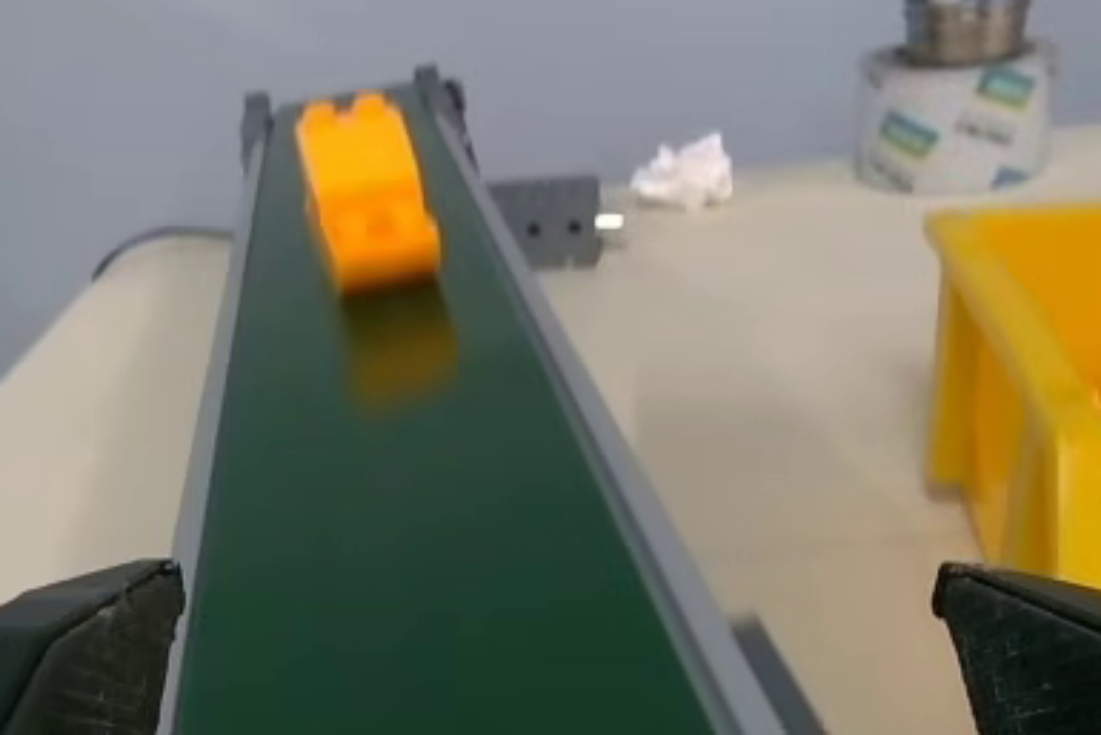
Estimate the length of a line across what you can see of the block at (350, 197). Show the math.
Real size ≈ 3.3 cm
Endpoints: (310, 210), (419, 177)
Size in the image = √((419 − 310)² + (210 − 177)²) = 114 px
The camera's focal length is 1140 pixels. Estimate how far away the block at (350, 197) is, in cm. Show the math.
Depth = focal length × real size / size in the image = 1140 × 3.3 / 114 = 33.0 cm
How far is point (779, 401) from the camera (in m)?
0.397
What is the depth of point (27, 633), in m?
0.078
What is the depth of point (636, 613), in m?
0.179
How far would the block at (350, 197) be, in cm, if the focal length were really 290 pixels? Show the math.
Depth = focal length × real size / size in the image = 290 × 3.3 / 114 = 8.4 cm
